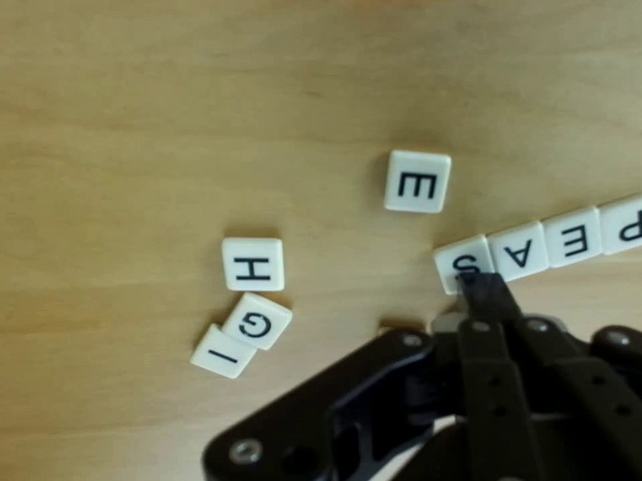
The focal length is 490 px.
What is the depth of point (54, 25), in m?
0.12
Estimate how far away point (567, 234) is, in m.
0.17
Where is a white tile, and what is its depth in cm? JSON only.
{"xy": [417, 177], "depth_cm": 15.0}
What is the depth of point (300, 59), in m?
0.13
